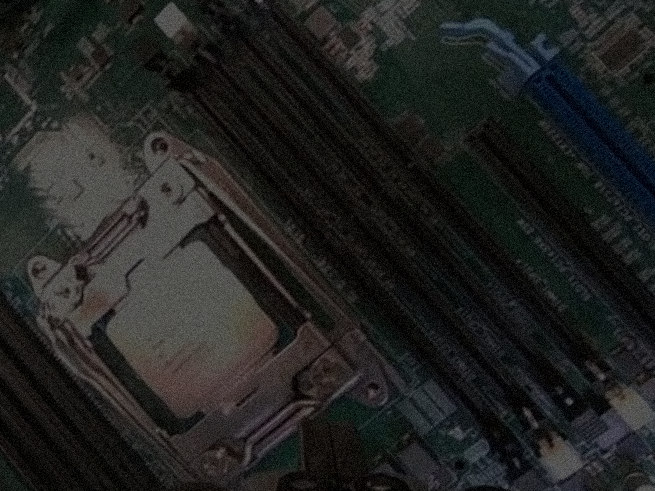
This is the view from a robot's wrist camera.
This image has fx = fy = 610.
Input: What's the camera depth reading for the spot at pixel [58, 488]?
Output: Roughly 19.1 cm.
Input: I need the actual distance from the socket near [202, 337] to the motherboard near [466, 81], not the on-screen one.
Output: Roughly 10.1 cm.
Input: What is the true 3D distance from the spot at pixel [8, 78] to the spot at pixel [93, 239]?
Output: Roughly 5.9 cm.
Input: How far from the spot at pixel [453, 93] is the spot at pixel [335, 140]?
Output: Roughly 3.3 cm.
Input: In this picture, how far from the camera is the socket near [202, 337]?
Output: Roughly 17.3 cm.
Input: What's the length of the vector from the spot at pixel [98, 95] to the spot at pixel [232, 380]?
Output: Roughly 9.4 cm.
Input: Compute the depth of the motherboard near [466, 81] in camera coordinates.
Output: Roughly 16.7 cm.
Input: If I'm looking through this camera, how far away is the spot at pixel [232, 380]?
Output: Roughly 17.3 cm.
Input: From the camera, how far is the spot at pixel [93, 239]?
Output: Roughly 17.8 cm.
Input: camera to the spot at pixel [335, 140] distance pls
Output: Roughly 16.8 cm.
